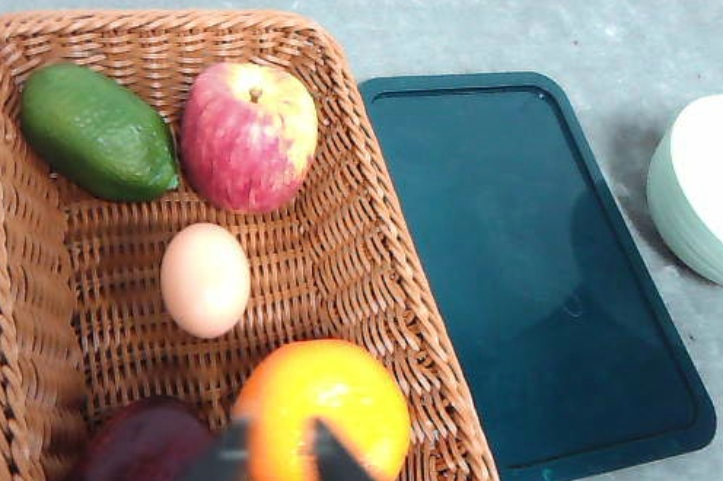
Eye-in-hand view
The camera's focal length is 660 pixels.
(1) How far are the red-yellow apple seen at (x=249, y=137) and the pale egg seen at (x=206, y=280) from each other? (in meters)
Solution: 0.071
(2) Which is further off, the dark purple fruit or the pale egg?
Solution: pale egg
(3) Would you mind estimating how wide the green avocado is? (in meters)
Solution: 0.053
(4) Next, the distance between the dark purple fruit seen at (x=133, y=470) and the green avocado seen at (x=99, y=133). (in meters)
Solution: 0.160
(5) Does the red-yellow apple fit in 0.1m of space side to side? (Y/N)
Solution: Y
